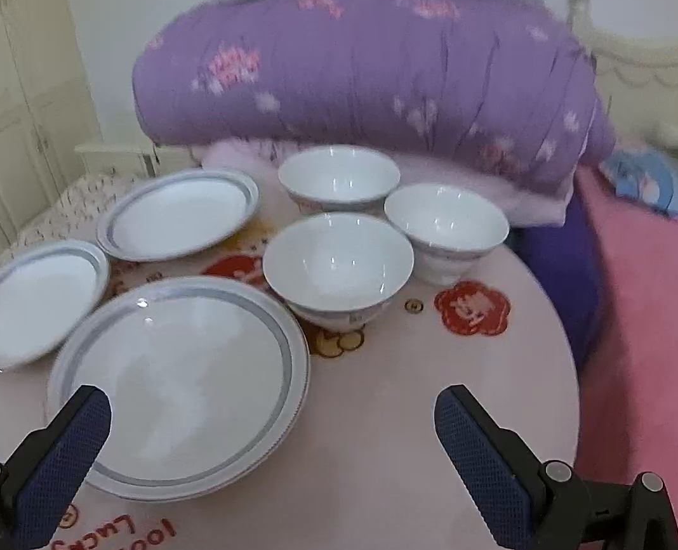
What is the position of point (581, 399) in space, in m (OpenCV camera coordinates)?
(0.446, 0.215, 0.577)

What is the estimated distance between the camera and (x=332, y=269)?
0.342 m

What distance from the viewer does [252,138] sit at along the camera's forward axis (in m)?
0.764

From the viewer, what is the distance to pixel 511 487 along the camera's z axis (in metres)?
0.072

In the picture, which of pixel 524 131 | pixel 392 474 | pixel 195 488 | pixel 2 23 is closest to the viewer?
pixel 195 488

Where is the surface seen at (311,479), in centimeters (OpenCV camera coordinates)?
(-1.3, 13.2, 22.7)

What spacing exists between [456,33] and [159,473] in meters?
0.713

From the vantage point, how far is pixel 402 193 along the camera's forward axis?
1.234 ft

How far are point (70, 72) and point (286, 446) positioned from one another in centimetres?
222.9

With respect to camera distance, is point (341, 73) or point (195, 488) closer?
point (195, 488)

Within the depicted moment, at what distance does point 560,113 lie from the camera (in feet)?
1.716

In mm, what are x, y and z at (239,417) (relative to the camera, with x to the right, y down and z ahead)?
(-67, 99, 252)

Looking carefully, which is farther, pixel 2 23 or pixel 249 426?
pixel 2 23

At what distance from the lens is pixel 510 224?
2.403 ft

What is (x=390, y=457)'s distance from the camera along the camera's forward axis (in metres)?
0.239

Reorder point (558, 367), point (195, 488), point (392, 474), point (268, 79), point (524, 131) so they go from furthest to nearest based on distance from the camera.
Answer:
point (268, 79)
point (524, 131)
point (558, 367)
point (392, 474)
point (195, 488)

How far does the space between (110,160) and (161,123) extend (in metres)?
0.913

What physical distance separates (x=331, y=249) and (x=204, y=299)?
118 mm

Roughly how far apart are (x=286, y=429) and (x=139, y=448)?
103mm

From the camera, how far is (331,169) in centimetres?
44.0

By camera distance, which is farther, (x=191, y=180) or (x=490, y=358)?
(x=191, y=180)

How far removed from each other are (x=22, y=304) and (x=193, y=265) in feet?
0.706

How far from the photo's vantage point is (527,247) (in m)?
0.675
